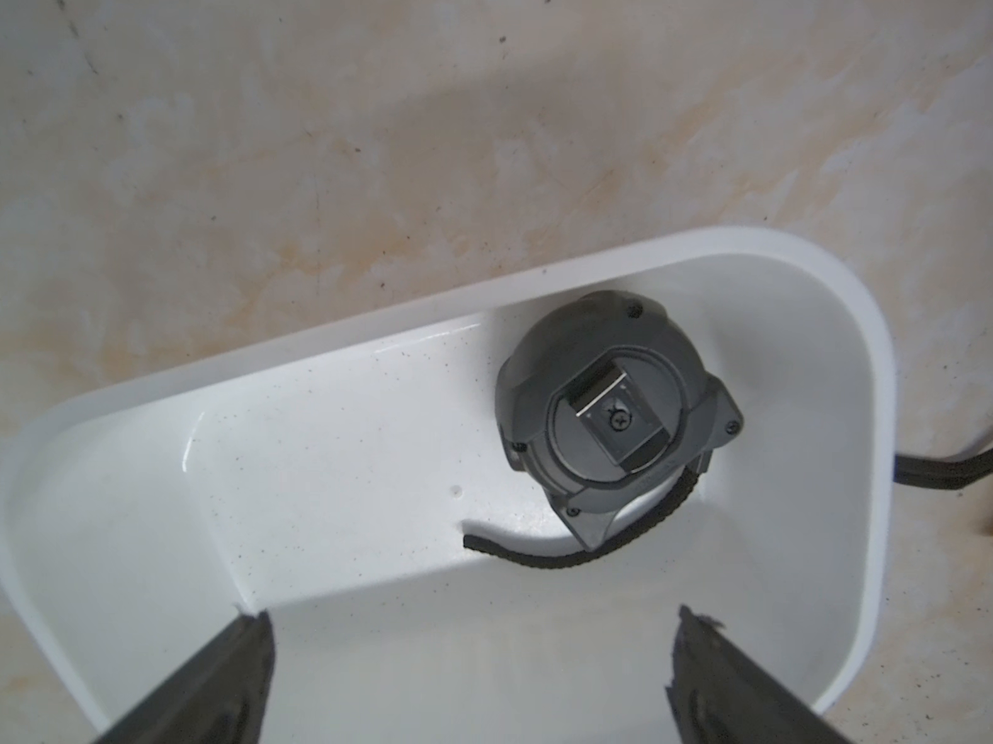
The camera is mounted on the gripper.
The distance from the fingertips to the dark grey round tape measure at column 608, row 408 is 72 millimetres.
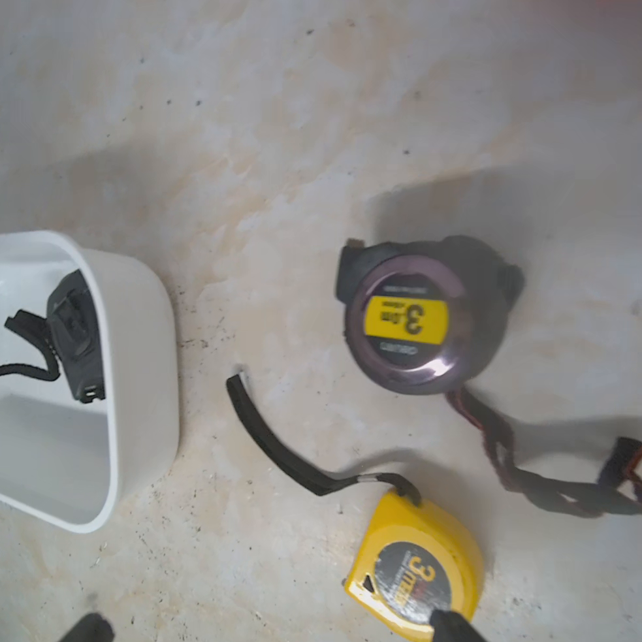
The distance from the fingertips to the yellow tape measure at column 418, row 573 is 126 millimetres.
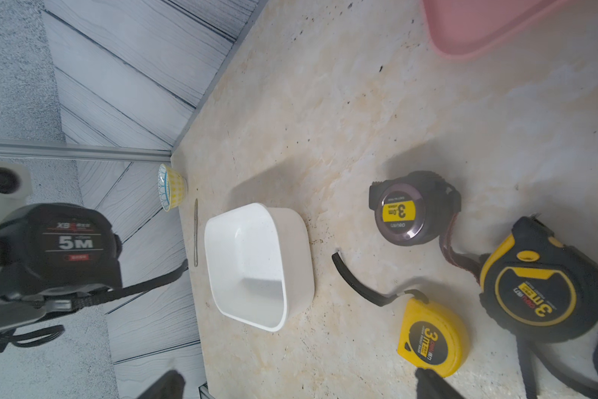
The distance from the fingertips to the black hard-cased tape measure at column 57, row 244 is 194 millimetres.
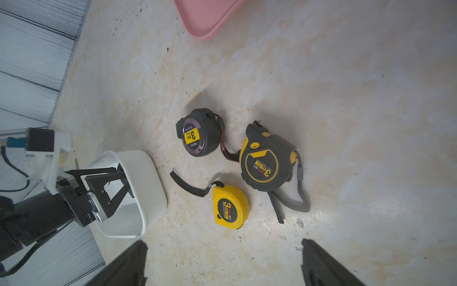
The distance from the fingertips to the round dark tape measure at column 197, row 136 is 143 millimetres.
